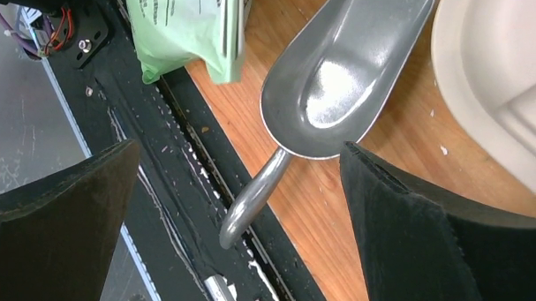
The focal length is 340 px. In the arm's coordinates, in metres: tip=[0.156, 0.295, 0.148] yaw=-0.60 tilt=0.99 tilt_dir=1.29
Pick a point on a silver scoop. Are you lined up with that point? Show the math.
Silver scoop: pixel (328, 86)
Where the gripper would land if it went straight down: (310, 138)
Gap right in the picture ≈ 0.010 m
Gap up in the picture ≈ 0.039 m
Picture right, in the arm's axes = (cos(yaw), sin(yaw)) = (cos(-0.60), sin(-0.60)) = (0.825, -0.565)
Picture up, in the arm's axes = (-sin(yaw), cos(yaw)) = (0.565, 0.825)
Move = gap right × picture right + gap up × picture up = 0.010 × (0.825, -0.565) + 0.039 × (0.565, 0.825) = (0.030, 0.027) m
Goal = tip + move = (0.156, 0.295) + (0.030, 0.027) = (0.186, 0.322) m
Distance to move = √(0.030² + 0.027²) = 0.040 m
Lined up (within 0.02 m)? 0.040 ≥ 0.02, so no
